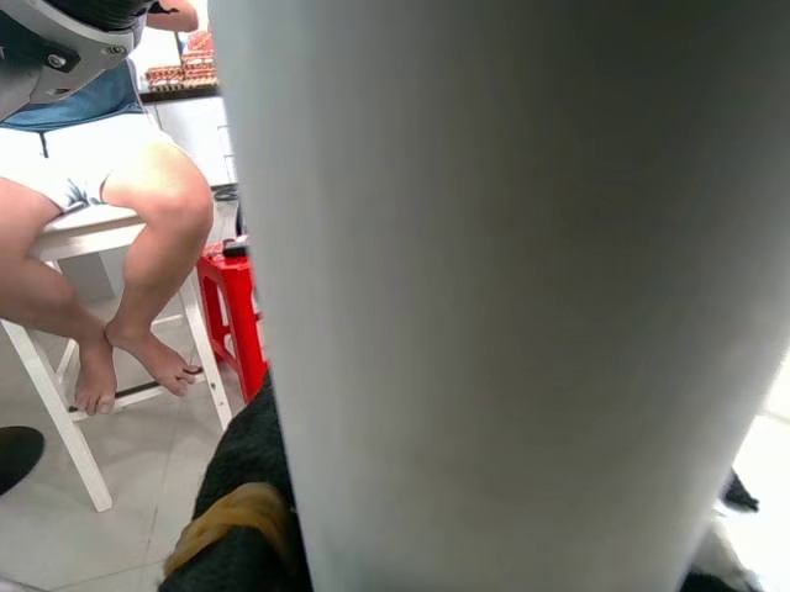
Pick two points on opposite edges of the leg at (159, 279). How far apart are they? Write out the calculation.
True size: about 47.0 cm
Endpoints: (156, 143), (162, 385)
Size in pixels = sqrt((162 - 156)^2 + (385 - 143)^2) = 242 px
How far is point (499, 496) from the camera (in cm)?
6.0
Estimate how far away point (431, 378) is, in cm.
5.5
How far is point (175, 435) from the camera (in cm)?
113.2
